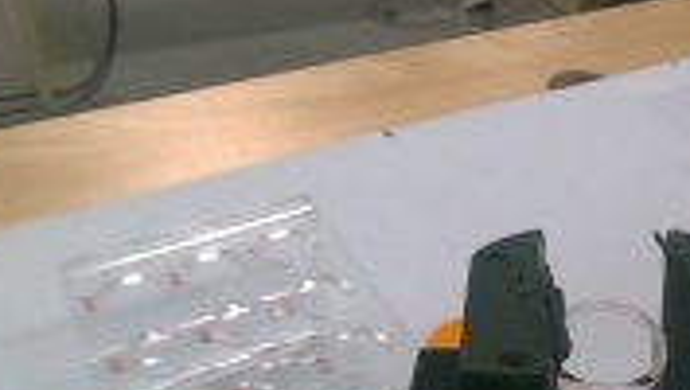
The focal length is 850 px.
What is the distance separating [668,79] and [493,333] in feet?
1.49

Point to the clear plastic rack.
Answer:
[247, 360]

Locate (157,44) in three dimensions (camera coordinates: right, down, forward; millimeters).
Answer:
(-357, -293, 1842)

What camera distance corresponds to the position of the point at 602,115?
46.2 centimetres

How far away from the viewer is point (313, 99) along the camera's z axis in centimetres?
50.3

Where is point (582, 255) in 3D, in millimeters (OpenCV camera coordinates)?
(108, 27, 373)

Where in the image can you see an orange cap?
(446, 337)

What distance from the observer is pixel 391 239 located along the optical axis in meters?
0.38

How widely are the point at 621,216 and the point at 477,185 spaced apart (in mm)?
72

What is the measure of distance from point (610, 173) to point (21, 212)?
0.918ft

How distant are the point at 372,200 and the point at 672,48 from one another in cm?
28.5

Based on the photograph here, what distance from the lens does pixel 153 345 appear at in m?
0.24

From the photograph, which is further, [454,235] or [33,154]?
[33,154]

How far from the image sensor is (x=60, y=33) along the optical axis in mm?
1826

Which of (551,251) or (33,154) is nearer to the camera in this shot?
(551,251)

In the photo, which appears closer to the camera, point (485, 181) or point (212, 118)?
point (485, 181)

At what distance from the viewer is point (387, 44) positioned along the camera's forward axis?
1.87 meters

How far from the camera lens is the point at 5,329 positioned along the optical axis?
1.122 feet

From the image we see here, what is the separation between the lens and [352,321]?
25.0 centimetres
